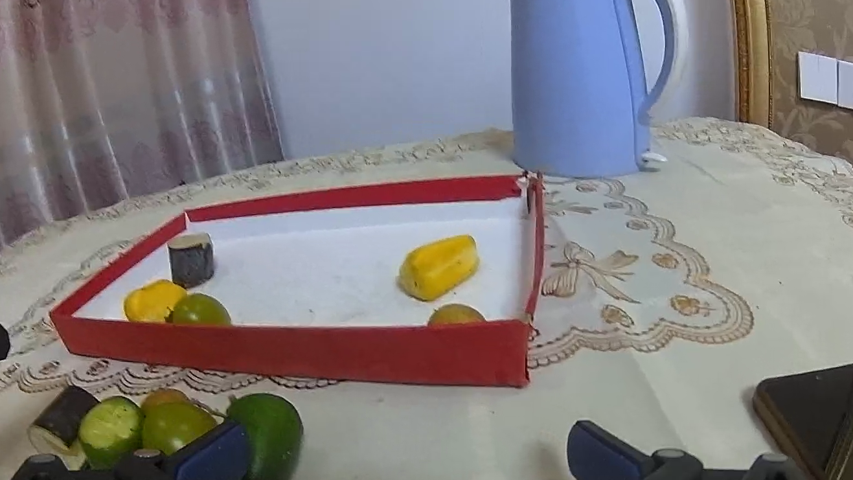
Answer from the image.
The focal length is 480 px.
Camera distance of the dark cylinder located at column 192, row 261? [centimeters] Estimated at 32.6 centimeters.
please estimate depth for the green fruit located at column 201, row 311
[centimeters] Estimated at 24.4 centimeters.
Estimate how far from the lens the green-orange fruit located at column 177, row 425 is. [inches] Estimated at 6.6 inches.
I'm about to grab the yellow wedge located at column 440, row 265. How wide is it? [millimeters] Probably around 31 millimeters.
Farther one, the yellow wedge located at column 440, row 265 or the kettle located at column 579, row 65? That's the kettle.
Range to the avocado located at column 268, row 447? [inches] 6.4 inches.
